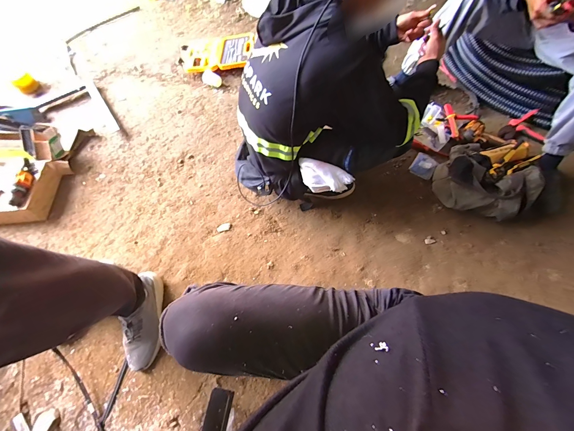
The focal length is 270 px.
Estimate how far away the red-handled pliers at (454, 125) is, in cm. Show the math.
Edge pixels: (443, 105), (478, 119)
Actual size parallel to the image plane ≈ 16.5 cm
Size in the image = sqrt((478 - 443)^2 + (119 - 105)^2) = 38 px
Depth = focal length * actual size / size in the image = 270 * 16.5 / 38 = 117.2 cm
